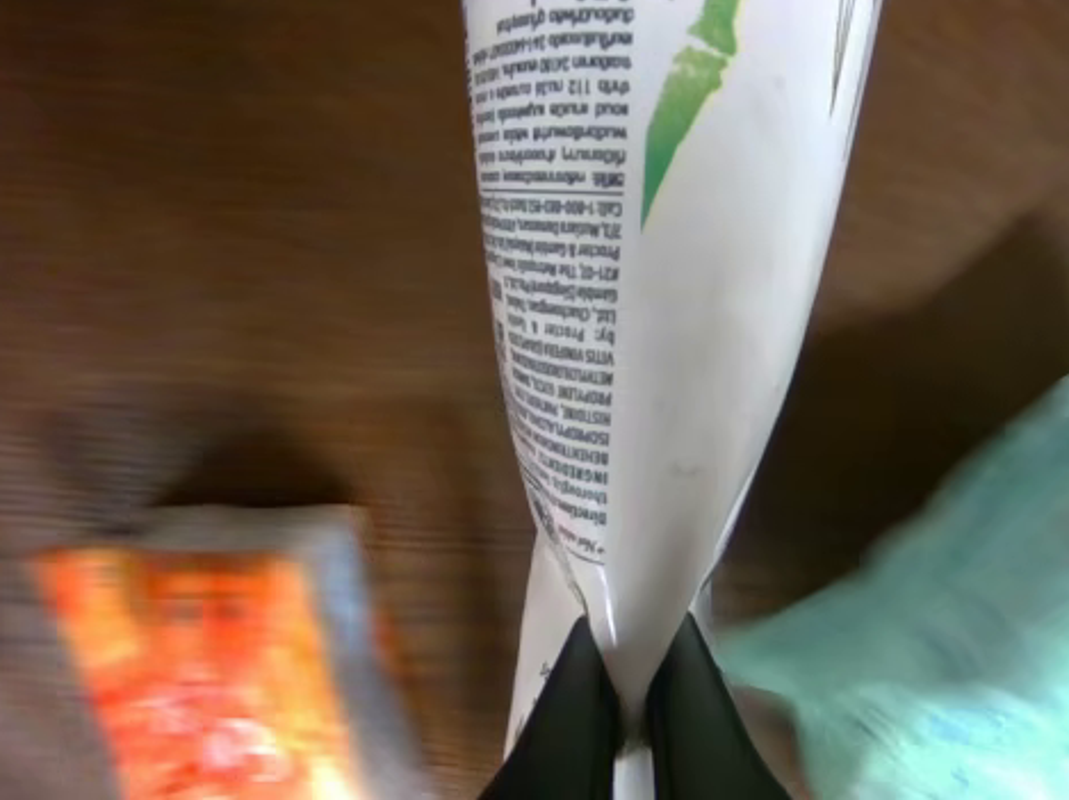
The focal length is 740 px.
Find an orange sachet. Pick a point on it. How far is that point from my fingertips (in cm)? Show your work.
Where the fingertips would meet: pixel (634, 653), depth: about 9.5 cm
Orange sachet: pixel (219, 650), depth: about 12.2 cm
Ahead = object depth - fingertip depth = 12.2 - 9.5 = 2.7 cm
Right of the fingertips: about -6.9 cm
Down from the fingertips: about 0.9 cm
Distance = sqrt(ahead^2 + right^2 + down^2) = sqrt(2.7^2 + (-6.9)^2 + 0.9^2) = 7.5 cm
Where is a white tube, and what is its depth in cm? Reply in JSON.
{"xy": [664, 254], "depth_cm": 7.2}
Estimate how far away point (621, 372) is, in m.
0.07
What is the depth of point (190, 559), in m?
0.12
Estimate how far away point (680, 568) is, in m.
0.08
